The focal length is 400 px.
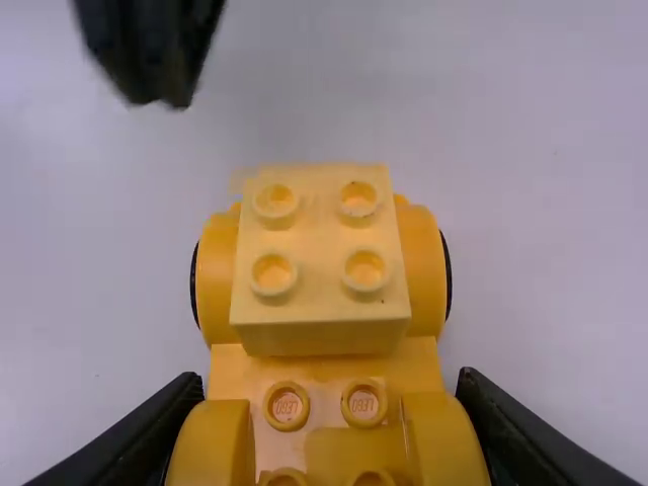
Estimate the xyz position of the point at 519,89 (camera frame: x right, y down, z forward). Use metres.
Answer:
(0.077, -0.063, 0.156)

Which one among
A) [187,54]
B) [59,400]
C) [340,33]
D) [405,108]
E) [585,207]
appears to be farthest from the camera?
[340,33]

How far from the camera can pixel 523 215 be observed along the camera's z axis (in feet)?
0.419

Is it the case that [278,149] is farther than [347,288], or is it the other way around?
[278,149]

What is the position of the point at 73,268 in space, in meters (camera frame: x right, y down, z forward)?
(-0.079, 0.007, 0.124)

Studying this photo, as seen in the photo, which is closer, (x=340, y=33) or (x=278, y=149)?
(x=278, y=149)

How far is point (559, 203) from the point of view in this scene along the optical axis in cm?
13.0

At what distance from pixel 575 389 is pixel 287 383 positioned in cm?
7.6

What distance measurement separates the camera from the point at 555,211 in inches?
5.06

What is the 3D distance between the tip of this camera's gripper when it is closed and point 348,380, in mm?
15

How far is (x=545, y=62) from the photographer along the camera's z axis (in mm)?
163

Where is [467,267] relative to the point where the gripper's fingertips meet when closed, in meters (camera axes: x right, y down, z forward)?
(0.042, -0.029, 0.023)

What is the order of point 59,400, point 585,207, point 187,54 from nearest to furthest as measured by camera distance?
point 187,54
point 59,400
point 585,207

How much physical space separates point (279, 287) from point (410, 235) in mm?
32

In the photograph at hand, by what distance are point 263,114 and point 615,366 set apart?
0.139 m

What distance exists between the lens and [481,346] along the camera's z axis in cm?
10.7

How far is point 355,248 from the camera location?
0.244 feet

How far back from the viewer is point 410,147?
0.142m

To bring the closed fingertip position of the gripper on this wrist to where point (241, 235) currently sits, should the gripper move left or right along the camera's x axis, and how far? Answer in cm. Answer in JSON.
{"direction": "left", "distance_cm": 1.7}

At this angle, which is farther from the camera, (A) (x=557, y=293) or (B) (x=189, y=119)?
(B) (x=189, y=119)

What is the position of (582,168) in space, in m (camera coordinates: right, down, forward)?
(0.090, -0.028, 0.137)

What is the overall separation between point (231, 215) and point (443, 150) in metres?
0.085

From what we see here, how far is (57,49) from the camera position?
0.177m

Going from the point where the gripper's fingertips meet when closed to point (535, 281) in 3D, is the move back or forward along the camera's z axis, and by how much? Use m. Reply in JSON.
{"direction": "forward", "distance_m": 0.022}

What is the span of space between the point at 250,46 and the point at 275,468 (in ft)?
0.540

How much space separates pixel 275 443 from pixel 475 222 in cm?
8.8

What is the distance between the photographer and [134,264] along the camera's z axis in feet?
0.407
